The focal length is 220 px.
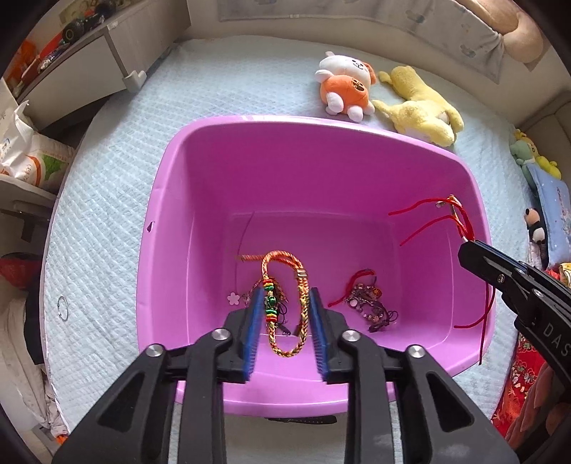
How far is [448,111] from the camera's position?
14.64 inches

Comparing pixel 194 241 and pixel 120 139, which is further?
pixel 120 139

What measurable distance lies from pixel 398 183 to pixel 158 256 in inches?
11.50

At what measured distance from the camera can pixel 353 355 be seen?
7.1 centimetres

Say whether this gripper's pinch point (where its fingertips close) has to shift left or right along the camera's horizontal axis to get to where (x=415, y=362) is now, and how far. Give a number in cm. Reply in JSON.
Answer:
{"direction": "right", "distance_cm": 4.7}

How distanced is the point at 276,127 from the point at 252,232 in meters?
0.189

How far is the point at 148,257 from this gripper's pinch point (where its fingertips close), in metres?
0.109

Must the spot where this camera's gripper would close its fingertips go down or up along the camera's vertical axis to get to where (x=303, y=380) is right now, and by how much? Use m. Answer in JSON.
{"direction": "down", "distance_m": 0.093}

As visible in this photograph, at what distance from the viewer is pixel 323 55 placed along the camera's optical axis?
50.2cm

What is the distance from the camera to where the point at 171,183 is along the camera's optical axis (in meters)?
0.171

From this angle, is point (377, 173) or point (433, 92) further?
point (433, 92)

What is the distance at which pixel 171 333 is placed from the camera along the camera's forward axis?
6.36 inches

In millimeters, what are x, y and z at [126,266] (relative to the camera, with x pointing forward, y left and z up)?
(312, 282, -49)

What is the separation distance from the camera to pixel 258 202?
1.077 feet

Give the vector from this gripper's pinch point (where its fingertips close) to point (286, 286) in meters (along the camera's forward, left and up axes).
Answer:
(0.199, -0.002, -0.037)

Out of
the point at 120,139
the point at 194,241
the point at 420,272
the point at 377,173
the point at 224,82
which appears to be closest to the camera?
the point at 194,241

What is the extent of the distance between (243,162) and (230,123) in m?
0.056

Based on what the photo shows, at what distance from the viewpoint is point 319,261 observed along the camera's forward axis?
343 millimetres

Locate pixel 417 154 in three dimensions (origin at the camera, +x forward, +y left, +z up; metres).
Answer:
(0.206, -0.153, 0.098)

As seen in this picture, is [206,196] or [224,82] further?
[224,82]

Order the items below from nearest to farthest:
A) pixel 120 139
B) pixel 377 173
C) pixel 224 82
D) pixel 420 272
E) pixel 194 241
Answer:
1. pixel 194 241
2. pixel 377 173
3. pixel 420 272
4. pixel 120 139
5. pixel 224 82

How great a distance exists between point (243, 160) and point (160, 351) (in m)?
0.206

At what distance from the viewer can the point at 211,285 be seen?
0.281 m

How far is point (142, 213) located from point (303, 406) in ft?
1.270

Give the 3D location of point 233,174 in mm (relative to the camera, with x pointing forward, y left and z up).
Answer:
(250, 62, 77)

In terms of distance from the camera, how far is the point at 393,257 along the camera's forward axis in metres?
0.354

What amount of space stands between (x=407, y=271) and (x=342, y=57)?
19.23 inches
